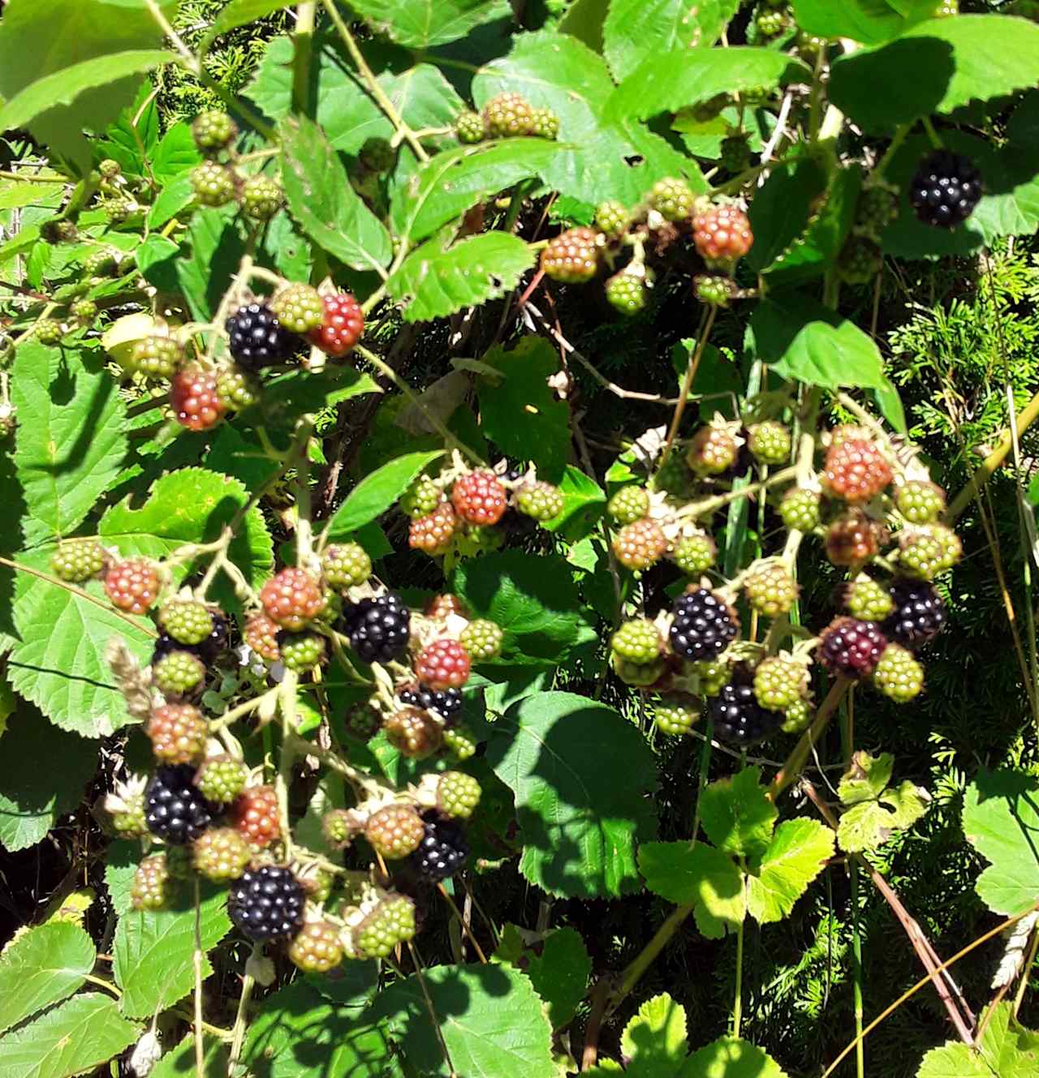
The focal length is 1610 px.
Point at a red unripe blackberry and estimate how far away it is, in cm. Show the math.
Position in the image: (851, 647)
Edge pixels: (816, 652), (887, 642)
Size in the image = √((887 − 816)² + (652 − 642)²) = 72 px
Real size ≈ 1.9 cm
Depth = focal length × real size ÷ size in the image = 1610 × 1.9 ÷ 72 = 42.5 cm
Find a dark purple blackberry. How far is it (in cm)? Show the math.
Position in the image: (266, 904)
Edge pixels: (228, 899), (302, 908)
Size in the image = √((302 − 228)² + (908 − 899)²) = 75 px
Real size ≈ 1.9 cm
Depth = focal length × real size ÷ size in the image = 1610 × 1.9 ÷ 75 = 40.8 cm
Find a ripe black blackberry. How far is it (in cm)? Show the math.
Position in the image: (176, 805)
Edge pixels: (166, 764), (184, 842)
Size in the image = √((184 − 166)² + (842 − 764)²) = 80 px
Real size ≈ 2.1 cm
Depth = focal length × real size ÷ size in the image = 1610 × 2.1 ÷ 80 = 42.3 cm
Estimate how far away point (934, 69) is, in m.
0.394
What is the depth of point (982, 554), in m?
0.508
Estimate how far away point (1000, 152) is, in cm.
45.7
